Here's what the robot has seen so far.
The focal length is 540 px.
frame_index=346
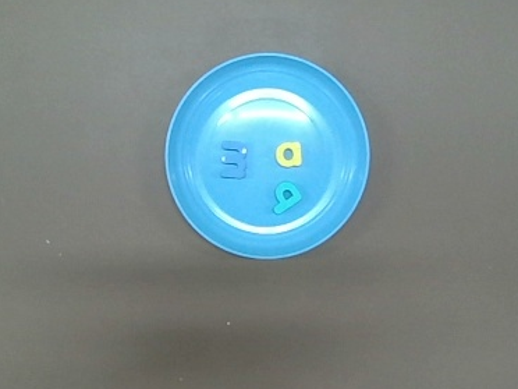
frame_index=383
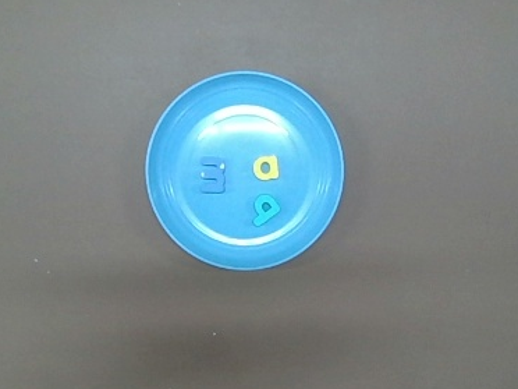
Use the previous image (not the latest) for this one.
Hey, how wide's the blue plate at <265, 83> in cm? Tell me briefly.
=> Best guess: 19.9 centimetres.
